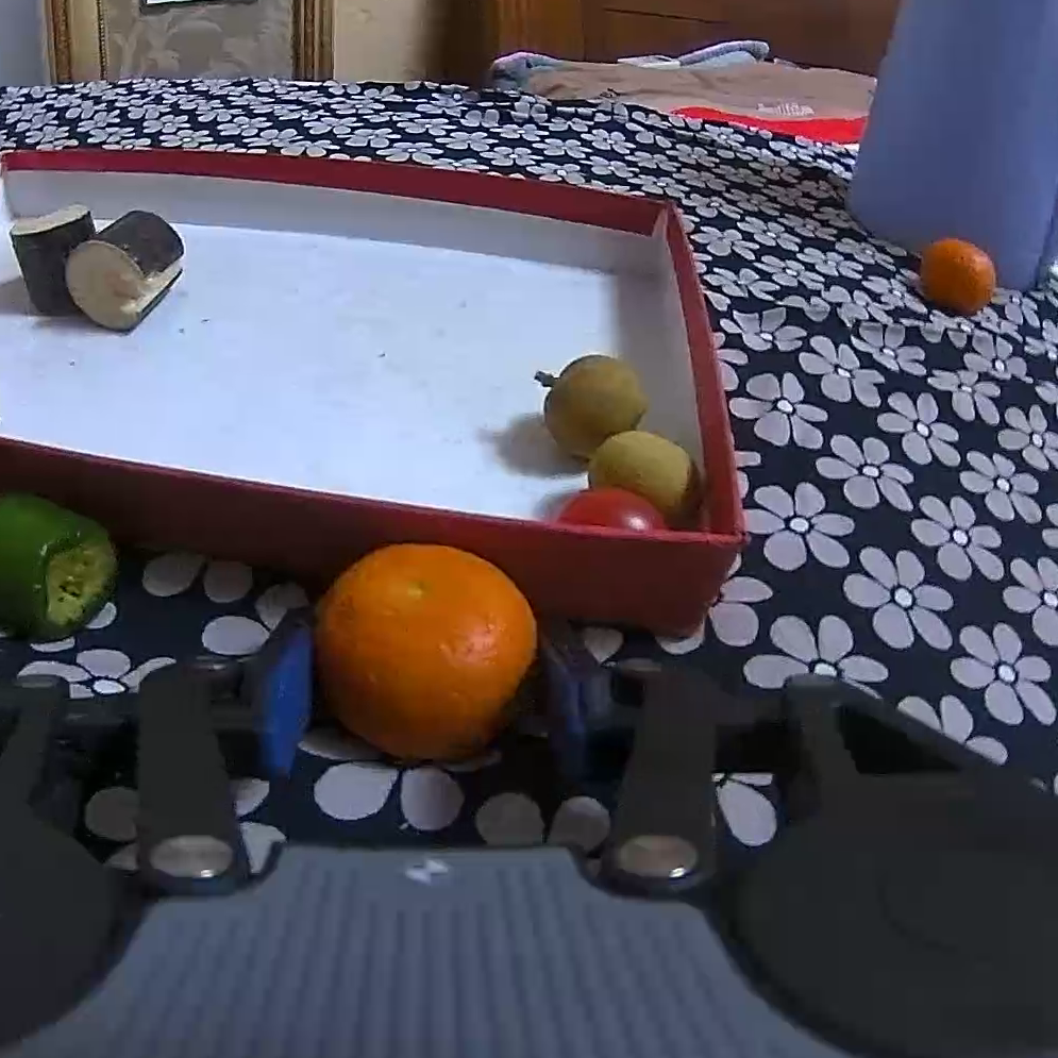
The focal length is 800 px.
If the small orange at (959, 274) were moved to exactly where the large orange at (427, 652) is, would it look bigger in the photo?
yes
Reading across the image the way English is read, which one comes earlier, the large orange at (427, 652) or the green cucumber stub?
the green cucumber stub
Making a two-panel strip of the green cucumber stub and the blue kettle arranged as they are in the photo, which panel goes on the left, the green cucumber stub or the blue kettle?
the green cucumber stub
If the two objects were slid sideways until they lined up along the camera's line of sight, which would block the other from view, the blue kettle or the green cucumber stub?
the green cucumber stub
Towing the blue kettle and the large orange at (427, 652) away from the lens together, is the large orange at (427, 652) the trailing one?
yes
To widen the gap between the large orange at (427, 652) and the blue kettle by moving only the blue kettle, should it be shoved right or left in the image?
right
